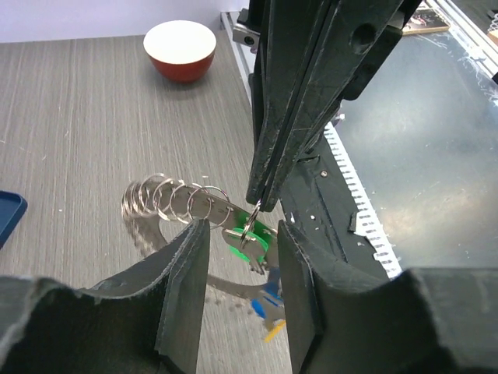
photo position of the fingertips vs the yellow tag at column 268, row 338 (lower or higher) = higher
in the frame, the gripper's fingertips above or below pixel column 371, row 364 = above
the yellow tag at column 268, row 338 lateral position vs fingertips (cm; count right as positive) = 2.4
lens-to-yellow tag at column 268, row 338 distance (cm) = 32.3
